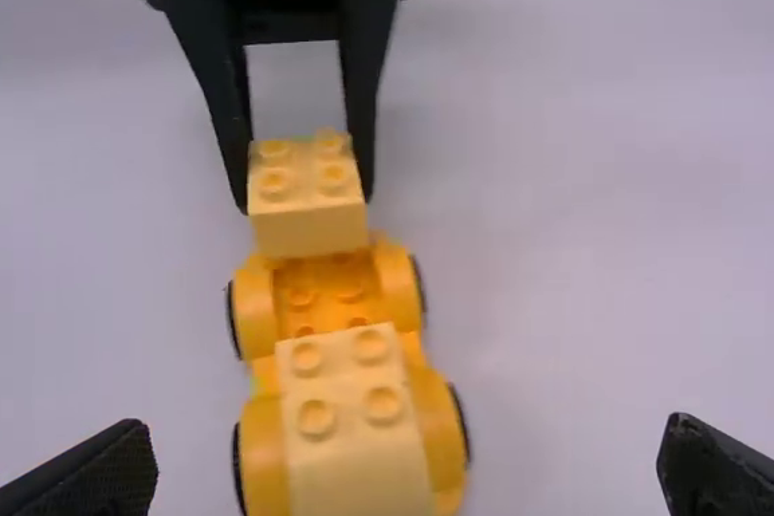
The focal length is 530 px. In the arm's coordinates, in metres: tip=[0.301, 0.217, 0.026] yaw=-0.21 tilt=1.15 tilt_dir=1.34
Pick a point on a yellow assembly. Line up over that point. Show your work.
Yellow assembly: at (350, 438)
Going straight down, the gripper lands at: (398, 494)
Error right in the picture ≈ -0.012 m
Error up in the picture ≈ 0.012 m
Picture right, in the arm's axes = (cos(yaw), sin(yaw)) = (cos(-0.21), sin(-0.21)) = (0.978, -0.208)
Picture up, in the arm's axes = (-sin(yaw), cos(yaw)) = (0.208, 0.978)
Move = error right * picture right + error up * picture up = -0.012 * (0.978, -0.208) + 0.012 * (0.208, 0.978) = (-0.009, 0.014) m
Goal = tip + move = (0.301, 0.217) + (-0.009, 0.014) = (0.292, 0.231) m
Length of the move = sqrt((-0.009)^2 + 0.014^2) = 0.017 m
Already lined up (within 0.02 m)? 0.017 < 0.02, so yes
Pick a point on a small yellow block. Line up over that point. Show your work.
Small yellow block: at (306, 197)
Going straight down, the gripper lands at: (398, 494)
Error right in the picture ≈ -0.027 m
Error up in the picture ≈ 0.072 m
Picture right, in the arm's axes = (cos(yaw), sin(yaw)) = (cos(-0.21), sin(-0.21)) = (0.978, -0.208)
Picture up, in the arm's axes = (-sin(yaw), cos(yaw)) = (0.208, 0.978)
Move = error right * picture right + error up * picture up = -0.027 * (0.978, -0.208) + 0.072 * (0.208, 0.978) = (-0.011, 0.076) m
Goal = tip + move = (0.301, 0.217) + (-0.011, 0.076) = (0.290, 0.293) m
Length of the move = sqrt((-0.011)^2 + 0.076^2) = 0.077 m
Already lined up (within 0.02 m)? 0.077 >= 0.02, so no
